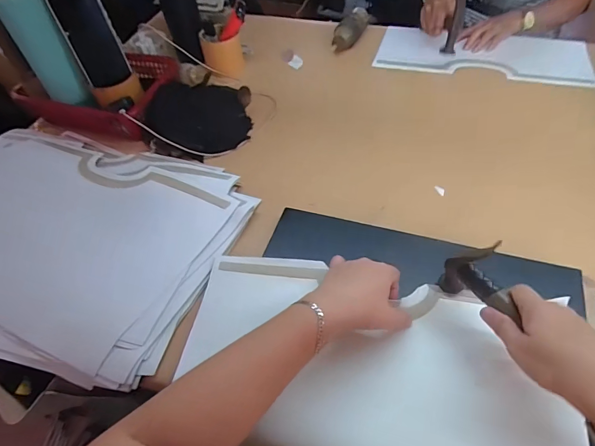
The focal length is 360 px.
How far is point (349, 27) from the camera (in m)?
0.78
